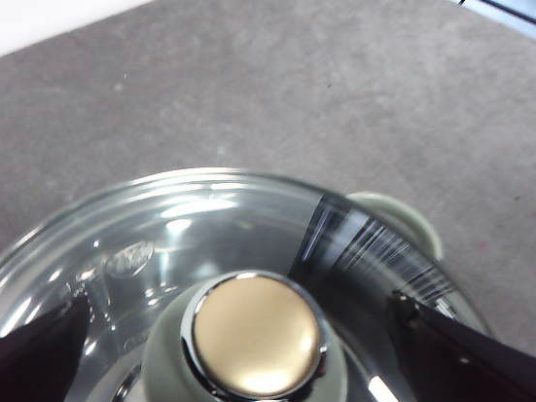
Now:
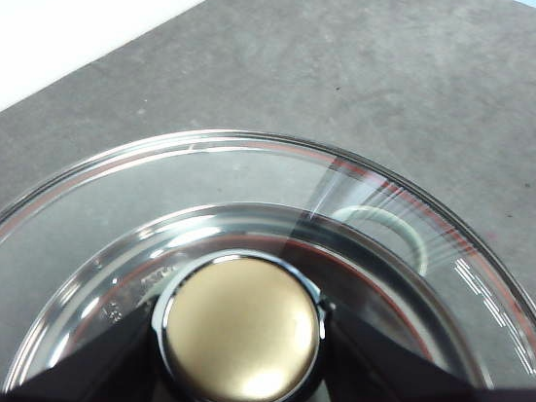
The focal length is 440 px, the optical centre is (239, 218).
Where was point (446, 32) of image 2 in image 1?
[436, 44]
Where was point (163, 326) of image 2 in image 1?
moved
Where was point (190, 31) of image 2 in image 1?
[177, 13]
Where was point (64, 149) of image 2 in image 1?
[29, 117]
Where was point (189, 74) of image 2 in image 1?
[174, 55]
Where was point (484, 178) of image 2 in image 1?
[475, 187]
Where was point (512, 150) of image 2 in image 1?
[502, 162]
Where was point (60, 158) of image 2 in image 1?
[24, 126]
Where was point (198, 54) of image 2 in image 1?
[185, 36]
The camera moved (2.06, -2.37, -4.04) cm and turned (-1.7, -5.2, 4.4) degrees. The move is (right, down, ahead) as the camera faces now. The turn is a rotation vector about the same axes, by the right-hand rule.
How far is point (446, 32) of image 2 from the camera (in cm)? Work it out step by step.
In image 1: (436, 44)
Lens distortion: small
Corrected for the turn = (436, 44) rotated by (1.7, 5.2, -4.4) degrees = (473, 3)
Disparity in y = 3 - 32 = -29 px
Pixels from centre = 3 - 218 = -215 px
Depth = (focal length × move down - pixels from centre × move ahead) / disparity = (440 × (-2.37) - (-215) × (-4.04)) / (-29) = (-1042.8 - 868.6) / (-29) = -1911.4 / (-29) = 65.9 cm
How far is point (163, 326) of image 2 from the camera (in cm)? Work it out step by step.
In image 1: it moved, so can't triangulate
Depth ≈ 10.8 cm
